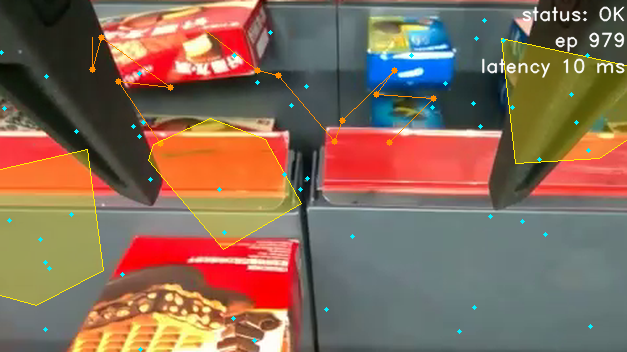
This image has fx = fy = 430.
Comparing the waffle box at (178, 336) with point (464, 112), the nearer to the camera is the waffle box at (178, 336).
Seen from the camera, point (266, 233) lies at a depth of 24.2 cm.
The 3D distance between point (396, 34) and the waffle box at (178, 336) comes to 41.3 cm.
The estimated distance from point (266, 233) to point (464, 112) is 46.5 cm.
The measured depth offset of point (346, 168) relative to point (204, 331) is 3.1 cm.
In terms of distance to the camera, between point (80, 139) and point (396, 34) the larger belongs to point (396, 34).
